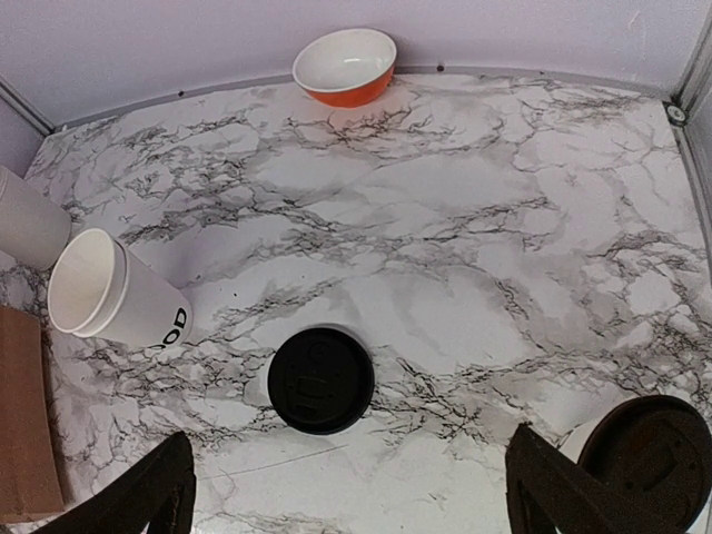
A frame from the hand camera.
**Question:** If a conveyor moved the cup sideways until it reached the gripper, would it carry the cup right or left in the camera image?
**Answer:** Right.

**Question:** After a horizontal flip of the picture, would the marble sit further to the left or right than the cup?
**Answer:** Left.

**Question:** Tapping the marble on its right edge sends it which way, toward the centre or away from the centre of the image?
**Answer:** Toward the centre.

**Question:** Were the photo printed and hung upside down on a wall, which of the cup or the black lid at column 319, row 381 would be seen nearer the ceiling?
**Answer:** The black lid.

